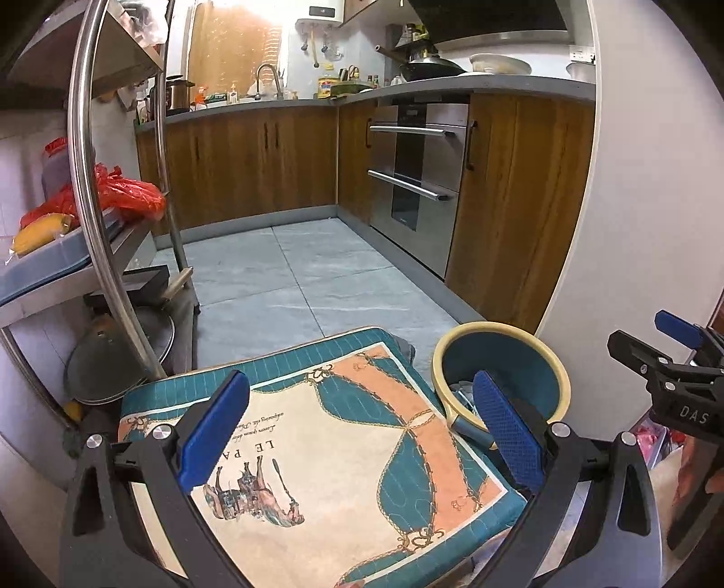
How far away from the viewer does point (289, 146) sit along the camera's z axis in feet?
4.650

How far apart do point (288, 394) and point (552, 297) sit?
0.512 meters

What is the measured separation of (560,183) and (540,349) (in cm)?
36.1

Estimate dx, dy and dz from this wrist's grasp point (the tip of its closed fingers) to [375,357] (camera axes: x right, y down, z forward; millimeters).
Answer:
(29, 68, 333)

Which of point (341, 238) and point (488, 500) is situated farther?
point (341, 238)

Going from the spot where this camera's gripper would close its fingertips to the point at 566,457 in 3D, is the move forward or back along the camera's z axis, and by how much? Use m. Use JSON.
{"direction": "back", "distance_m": 0.080}

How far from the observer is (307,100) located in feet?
4.226

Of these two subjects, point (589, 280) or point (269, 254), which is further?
point (269, 254)

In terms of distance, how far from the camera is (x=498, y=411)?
8.6cm

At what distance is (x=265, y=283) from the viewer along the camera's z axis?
43.34 inches

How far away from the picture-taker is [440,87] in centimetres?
64.8

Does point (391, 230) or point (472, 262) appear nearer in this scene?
point (472, 262)

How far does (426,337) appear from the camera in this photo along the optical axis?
2.837 ft

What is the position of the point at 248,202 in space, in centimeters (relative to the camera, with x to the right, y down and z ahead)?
(-65.1, -55.8, 150.0)

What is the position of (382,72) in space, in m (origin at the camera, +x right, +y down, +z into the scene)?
(0.175, -1.647, 1.552)

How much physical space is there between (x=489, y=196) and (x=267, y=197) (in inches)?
50.79

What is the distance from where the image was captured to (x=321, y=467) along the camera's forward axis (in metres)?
0.304

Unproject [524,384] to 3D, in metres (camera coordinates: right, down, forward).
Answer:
(0.342, 0.181, 0.479)

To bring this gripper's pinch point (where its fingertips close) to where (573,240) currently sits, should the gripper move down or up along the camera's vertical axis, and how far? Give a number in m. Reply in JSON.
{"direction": "up", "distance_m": 0.136}

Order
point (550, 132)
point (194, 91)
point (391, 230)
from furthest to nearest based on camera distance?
point (194, 91)
point (391, 230)
point (550, 132)

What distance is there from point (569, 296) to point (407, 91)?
855 millimetres

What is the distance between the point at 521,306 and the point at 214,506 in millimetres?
766

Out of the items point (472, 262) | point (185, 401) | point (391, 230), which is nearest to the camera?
point (185, 401)

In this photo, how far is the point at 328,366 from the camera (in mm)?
448

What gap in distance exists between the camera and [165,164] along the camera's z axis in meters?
0.618

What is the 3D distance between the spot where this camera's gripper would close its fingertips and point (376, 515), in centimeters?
24.9

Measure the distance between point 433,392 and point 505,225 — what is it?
48.8 cm
